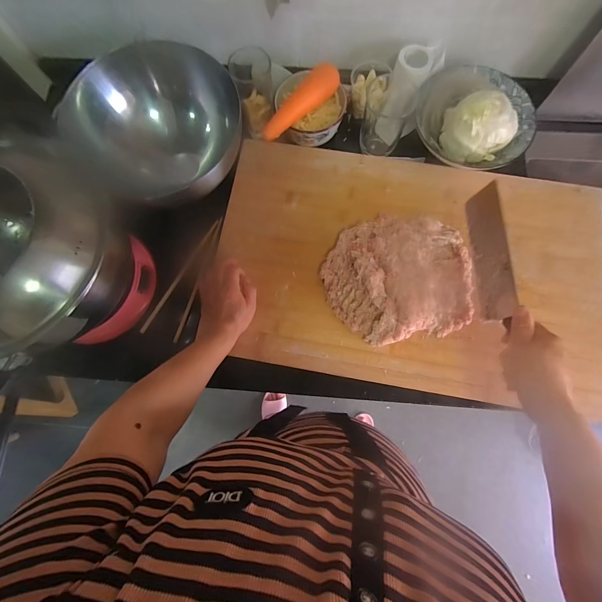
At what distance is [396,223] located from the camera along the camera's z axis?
51.0cm

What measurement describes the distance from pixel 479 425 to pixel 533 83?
1037mm

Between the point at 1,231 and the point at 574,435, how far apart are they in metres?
0.735

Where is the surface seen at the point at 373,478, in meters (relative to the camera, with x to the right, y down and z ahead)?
(0.065, 0.158, 0.272)

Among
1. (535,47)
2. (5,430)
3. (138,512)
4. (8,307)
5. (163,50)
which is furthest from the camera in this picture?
(5,430)

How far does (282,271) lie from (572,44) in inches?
24.19

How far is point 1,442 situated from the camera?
1.070 m

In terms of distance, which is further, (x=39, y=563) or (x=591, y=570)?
(x=591, y=570)

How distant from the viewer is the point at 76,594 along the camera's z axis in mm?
150

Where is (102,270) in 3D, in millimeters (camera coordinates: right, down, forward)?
(-224, -35, 345)

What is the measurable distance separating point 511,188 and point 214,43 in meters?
0.575

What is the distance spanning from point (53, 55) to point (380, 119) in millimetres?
647

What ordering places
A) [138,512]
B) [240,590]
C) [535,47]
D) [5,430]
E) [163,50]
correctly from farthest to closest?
[5,430] > [535,47] > [163,50] > [138,512] > [240,590]

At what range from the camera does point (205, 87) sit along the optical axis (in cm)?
46.8

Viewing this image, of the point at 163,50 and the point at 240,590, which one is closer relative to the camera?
the point at 240,590

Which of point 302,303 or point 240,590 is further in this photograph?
point 302,303

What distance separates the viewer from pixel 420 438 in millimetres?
1163

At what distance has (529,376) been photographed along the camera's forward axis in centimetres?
34.1

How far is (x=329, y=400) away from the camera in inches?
46.73

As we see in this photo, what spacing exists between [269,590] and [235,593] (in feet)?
0.058

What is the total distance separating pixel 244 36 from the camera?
50.7 centimetres

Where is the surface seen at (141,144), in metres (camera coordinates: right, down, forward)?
(-0.269, -0.264, 0.515)

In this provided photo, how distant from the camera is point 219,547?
17.5 cm
